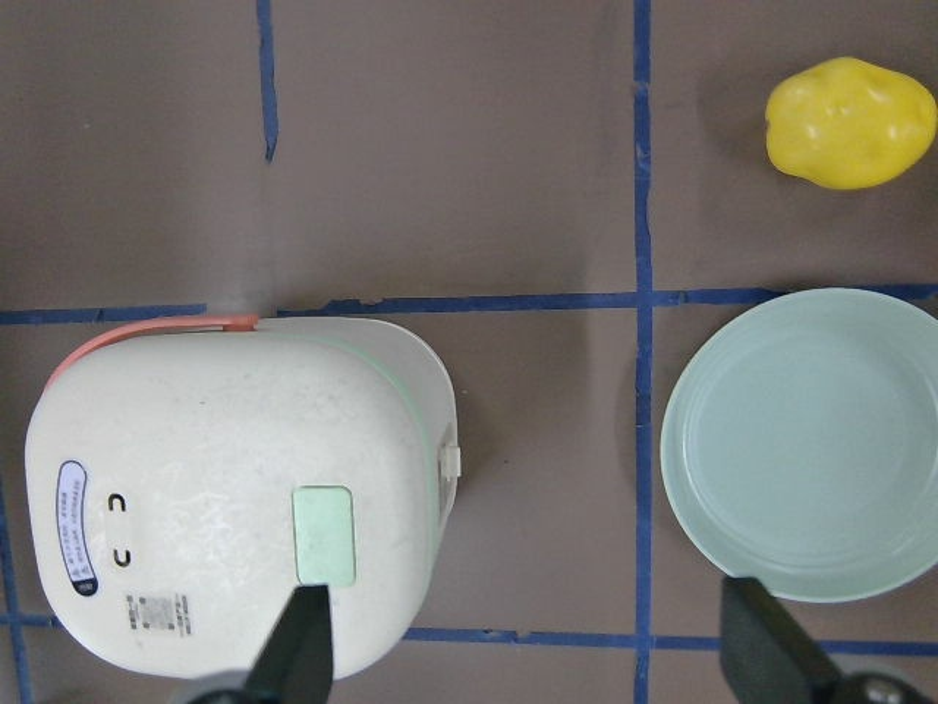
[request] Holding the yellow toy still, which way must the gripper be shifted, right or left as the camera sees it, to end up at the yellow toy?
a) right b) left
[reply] a) right
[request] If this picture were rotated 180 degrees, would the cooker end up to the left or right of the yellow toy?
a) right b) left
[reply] a) right
